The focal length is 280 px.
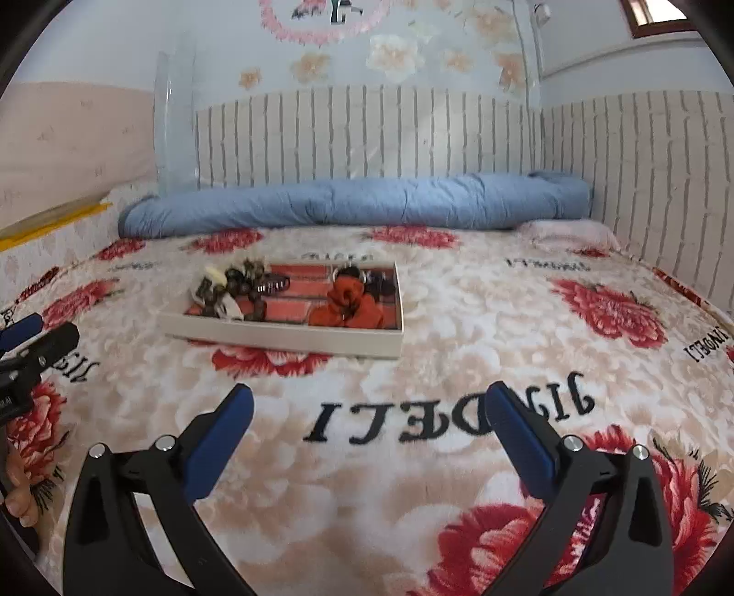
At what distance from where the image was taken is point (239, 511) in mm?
132

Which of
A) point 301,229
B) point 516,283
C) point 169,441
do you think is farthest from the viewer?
point 301,229

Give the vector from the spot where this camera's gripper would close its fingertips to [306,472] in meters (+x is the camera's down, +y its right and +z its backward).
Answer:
(0.087, -0.045, -0.044)

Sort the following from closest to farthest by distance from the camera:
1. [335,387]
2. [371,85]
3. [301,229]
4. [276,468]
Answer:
[276,468], [335,387], [301,229], [371,85]

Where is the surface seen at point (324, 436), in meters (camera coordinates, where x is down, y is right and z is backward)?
(0.110, -0.035, -0.209)

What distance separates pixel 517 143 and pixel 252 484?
1.608 meters

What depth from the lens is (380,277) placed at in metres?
0.460

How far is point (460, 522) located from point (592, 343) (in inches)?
12.51

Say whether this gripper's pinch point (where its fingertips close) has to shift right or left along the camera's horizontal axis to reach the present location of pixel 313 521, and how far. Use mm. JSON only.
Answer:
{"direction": "left", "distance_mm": 35}

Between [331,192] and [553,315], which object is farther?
[331,192]

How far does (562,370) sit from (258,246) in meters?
0.738

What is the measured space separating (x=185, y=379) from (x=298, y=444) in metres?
0.158

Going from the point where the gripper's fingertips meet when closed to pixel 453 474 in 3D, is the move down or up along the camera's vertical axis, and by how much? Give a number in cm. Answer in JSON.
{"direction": "down", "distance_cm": 8.8}

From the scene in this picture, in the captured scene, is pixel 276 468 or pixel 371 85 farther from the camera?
pixel 371 85

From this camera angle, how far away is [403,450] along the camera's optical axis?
19.5cm

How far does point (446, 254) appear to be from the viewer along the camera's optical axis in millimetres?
638

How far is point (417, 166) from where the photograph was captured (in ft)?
4.038

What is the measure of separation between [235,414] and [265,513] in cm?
10.6

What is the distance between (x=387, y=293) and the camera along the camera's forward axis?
44.2cm

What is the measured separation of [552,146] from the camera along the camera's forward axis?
1042 millimetres

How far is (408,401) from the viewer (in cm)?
24.7

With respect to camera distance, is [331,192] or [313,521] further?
[331,192]

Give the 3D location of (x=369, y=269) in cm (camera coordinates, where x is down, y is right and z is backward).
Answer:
(-5.6, 0.2, -50.8)

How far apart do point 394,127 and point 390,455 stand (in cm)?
134.0

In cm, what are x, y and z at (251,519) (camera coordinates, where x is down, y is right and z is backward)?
(13.9, -7.4, -12.8)

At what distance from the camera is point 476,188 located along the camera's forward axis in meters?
0.894

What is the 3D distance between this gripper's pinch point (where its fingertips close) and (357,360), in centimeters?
17.9
